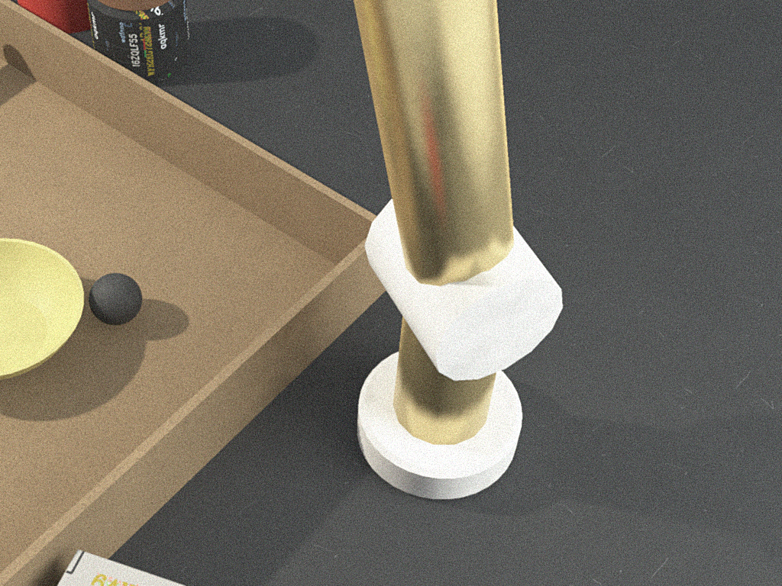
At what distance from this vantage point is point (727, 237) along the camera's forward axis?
1081 millimetres

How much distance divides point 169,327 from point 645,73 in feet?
1.753

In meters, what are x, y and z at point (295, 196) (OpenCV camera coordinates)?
(-0.075, -0.076, 1.004)

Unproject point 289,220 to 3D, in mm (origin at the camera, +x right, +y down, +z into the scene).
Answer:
(-83, -59, 1031)

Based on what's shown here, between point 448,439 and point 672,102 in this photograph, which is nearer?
point 448,439

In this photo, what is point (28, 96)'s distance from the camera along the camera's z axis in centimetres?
113.5

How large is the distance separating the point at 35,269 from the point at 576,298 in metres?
0.426

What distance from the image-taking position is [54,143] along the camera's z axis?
1.098 metres

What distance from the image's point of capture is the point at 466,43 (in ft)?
1.961

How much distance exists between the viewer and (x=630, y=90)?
1199 millimetres

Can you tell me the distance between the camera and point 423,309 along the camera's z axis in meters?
0.760

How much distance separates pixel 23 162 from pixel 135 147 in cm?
9.5

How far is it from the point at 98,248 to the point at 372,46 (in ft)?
1.568

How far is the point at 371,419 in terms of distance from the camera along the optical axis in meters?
0.892

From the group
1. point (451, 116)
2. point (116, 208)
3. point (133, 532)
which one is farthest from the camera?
point (116, 208)

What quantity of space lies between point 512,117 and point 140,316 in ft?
1.304

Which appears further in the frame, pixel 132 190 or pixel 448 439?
pixel 132 190

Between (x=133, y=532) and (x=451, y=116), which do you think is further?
(x=133, y=532)

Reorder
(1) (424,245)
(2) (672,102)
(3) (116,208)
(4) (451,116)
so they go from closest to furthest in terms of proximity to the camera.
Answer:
(4) (451,116) < (1) (424,245) < (3) (116,208) < (2) (672,102)

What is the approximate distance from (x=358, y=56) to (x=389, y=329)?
33.2 cm

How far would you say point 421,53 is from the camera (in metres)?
0.596

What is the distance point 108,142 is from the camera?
110.3cm

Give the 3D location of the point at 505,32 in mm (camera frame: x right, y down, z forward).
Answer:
(112, -255, 1245)
